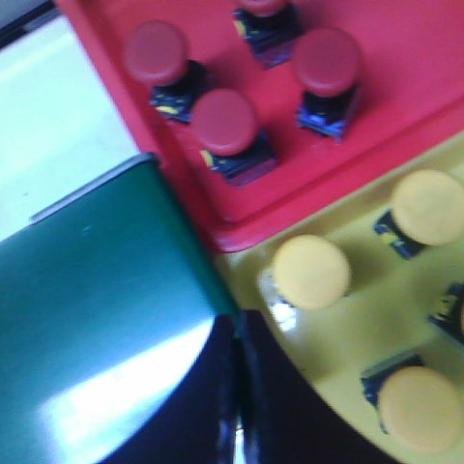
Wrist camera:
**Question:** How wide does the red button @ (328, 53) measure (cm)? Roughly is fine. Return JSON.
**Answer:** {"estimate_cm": 3}

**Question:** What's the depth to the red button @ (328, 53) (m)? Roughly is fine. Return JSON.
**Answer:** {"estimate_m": 0.25}

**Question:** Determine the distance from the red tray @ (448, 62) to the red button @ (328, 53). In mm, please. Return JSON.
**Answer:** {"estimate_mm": 115}

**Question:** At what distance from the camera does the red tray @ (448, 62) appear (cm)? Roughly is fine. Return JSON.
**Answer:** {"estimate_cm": 32}

